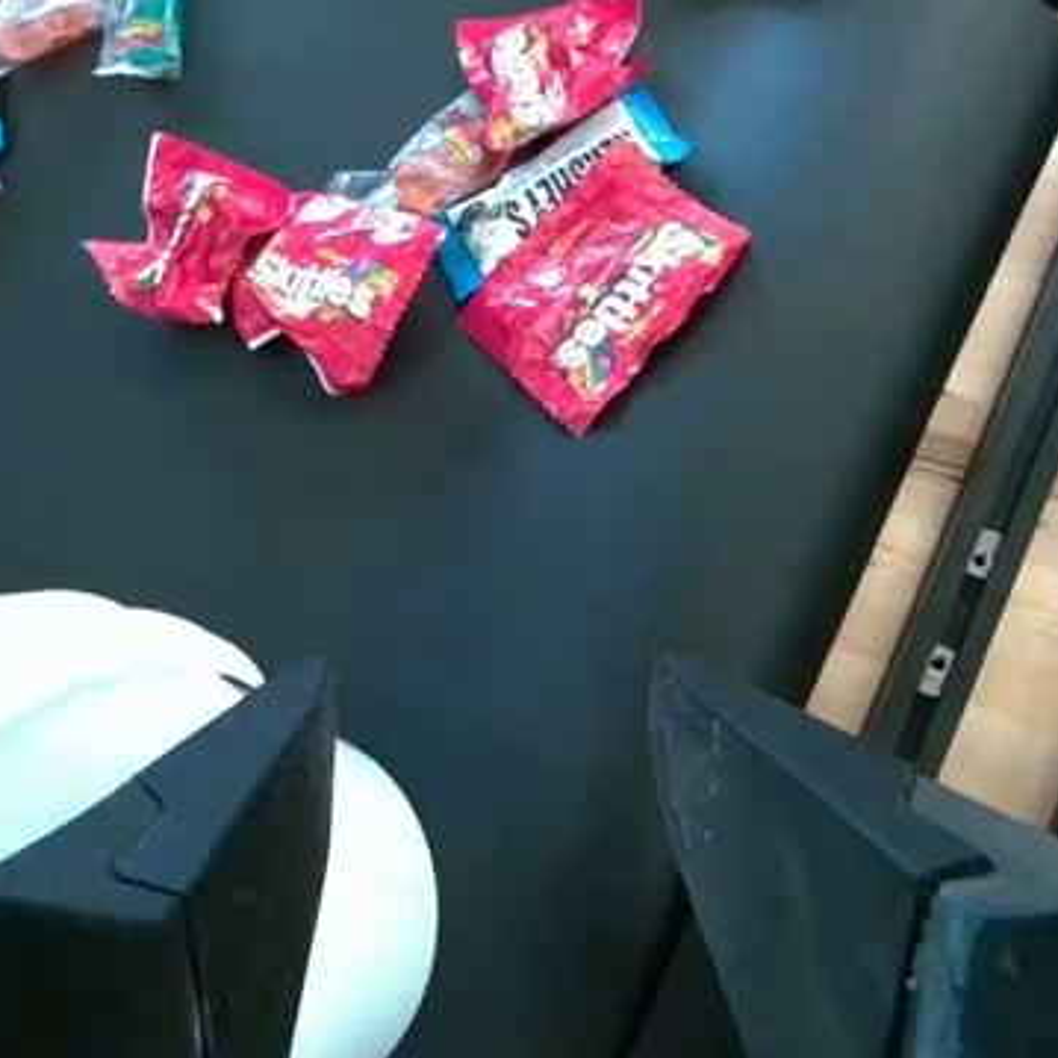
What does the red candy packet at pixel x=596, y=290 measure across? Roughly is fine. Use a full sentence. Answer: Side to side, the width of the red candy packet at pixel x=596, y=290 is about 80 mm.
